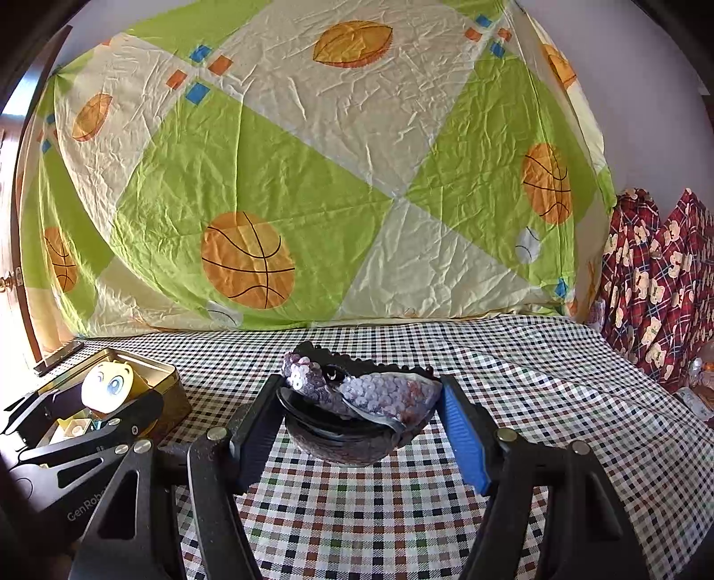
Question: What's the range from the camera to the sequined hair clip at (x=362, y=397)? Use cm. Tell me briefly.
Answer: From the lens, the sequined hair clip at (x=362, y=397) is about 10 cm away.

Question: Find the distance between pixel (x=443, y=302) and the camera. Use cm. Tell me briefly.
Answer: Looking through the camera, pixel (x=443, y=302) is about 44 cm away.

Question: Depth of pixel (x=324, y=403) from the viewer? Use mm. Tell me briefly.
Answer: Along the camera's viewing axis, pixel (x=324, y=403) is 101 mm out.

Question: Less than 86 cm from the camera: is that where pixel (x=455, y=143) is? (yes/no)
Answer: yes

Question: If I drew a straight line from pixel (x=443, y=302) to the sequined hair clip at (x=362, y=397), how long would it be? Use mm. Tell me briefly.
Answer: The distance of pixel (x=443, y=302) from the sequined hair clip at (x=362, y=397) is about 372 mm.

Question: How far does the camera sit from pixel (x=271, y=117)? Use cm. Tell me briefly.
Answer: From the viewpoint of this photo, pixel (x=271, y=117) is 33 cm away.

